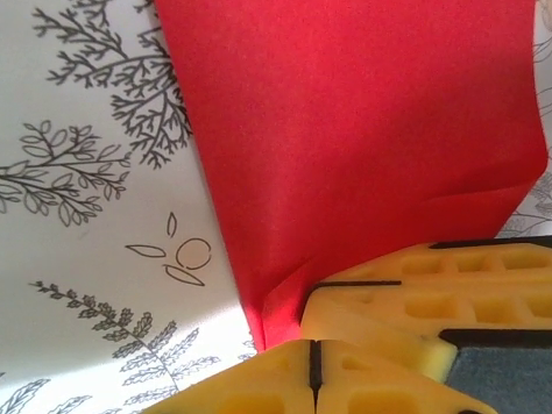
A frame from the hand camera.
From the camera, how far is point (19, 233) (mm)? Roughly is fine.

78

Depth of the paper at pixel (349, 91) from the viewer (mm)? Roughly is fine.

94

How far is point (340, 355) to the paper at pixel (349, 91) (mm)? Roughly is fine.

53

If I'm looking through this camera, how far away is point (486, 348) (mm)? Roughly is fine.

76

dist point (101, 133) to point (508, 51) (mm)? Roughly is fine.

97

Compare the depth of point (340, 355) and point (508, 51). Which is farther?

point (508, 51)

